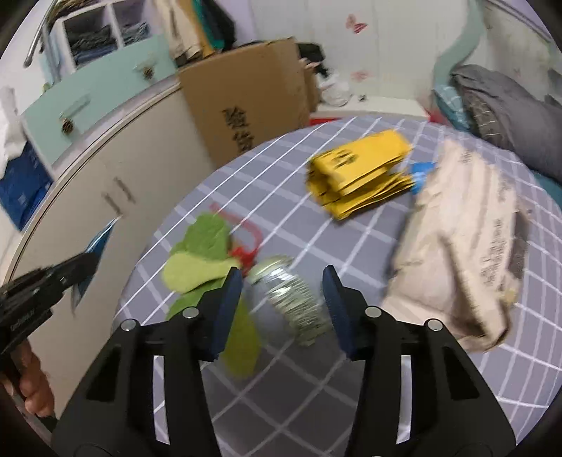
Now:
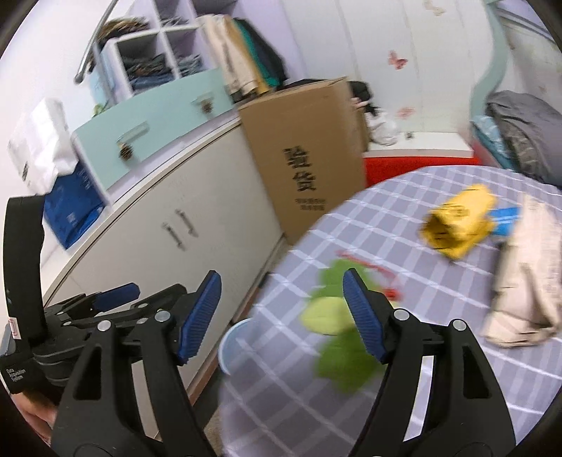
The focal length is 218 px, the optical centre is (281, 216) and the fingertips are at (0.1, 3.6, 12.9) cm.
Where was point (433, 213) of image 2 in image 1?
[313, 160]
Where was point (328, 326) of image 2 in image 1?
[178, 284]
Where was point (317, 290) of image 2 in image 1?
[176, 245]
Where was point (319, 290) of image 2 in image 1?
[178, 245]
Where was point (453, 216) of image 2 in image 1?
[336, 164]
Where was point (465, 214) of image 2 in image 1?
[350, 161]
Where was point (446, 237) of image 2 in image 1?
[329, 190]
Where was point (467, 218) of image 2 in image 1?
[352, 165]
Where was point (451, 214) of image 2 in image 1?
[334, 161]
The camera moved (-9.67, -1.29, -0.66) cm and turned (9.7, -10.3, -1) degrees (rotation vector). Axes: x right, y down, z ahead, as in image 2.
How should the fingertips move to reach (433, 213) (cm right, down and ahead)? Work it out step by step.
In image 1: (313, 160)
Lens distortion: too large to triangulate
Depth by eye ≈ 18.2 cm
Right of the camera ≈ 15.5 cm
Down from the camera ≈ -0.3 cm
Offset = (right, down, depth) - fingertips = (15.5, -0.3, 18.2) - (0.1, 3.6, 12.9) = (15.4, -3.9, 5.3) cm
Would closing now pinch that exact spot? no
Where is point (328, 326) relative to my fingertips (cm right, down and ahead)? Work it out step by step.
In image 1: (178, 284)
Lens distortion: too large to triangulate
Depth by eye ≈ 16.5 cm
Right of the camera ≈ 4.0 cm
Down from the camera ≈ 9.4 cm
Offset = (right, down, depth) - fingertips = (4.0, 9.4, 16.5) - (0.1, 3.6, 12.9) = (3.9, 5.8, 3.6) cm
Would closing now pinch that exact spot? no
